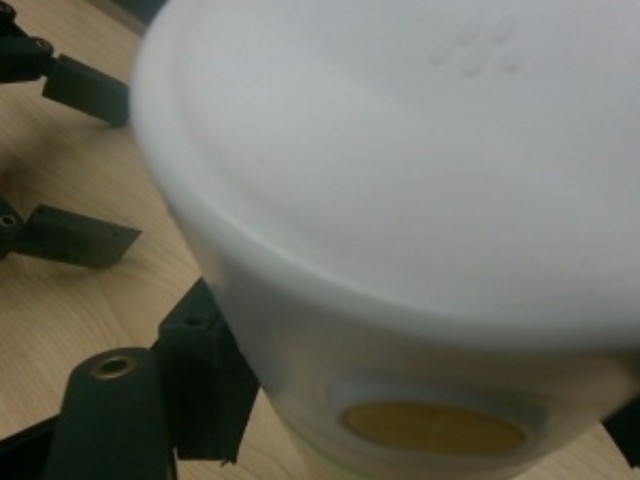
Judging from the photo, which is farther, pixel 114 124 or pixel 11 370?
pixel 114 124

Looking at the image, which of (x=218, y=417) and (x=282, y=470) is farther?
(x=282, y=470)

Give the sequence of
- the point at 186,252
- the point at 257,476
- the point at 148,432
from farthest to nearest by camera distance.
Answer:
the point at 186,252, the point at 257,476, the point at 148,432

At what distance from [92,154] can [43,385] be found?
0.13m

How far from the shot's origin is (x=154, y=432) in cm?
5.8

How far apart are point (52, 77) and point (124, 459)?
9.70 inches

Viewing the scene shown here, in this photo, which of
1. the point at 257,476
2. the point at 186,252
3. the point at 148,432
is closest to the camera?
the point at 148,432

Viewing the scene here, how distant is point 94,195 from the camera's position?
25.4 centimetres

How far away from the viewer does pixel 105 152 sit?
0.27 m

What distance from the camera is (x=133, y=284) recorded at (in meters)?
0.22

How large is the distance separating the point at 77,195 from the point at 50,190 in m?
0.01

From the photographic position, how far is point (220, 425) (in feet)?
0.25

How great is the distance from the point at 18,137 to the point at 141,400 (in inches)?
10.90

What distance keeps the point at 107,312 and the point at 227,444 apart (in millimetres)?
158

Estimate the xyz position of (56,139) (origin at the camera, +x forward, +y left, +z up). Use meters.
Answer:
(0.279, 0.148, 0.057)

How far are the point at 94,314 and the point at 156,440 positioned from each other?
177 mm

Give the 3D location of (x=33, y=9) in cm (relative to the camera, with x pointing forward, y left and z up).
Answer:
(35.6, 20.4, 16.6)

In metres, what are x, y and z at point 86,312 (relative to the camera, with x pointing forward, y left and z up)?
(0.216, 0.102, -0.032)

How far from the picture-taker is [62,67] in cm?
24.3

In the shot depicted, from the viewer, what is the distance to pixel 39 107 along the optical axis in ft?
0.97

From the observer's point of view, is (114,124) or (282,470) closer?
(282,470)

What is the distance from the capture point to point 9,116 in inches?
11.60

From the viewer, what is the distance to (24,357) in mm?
206
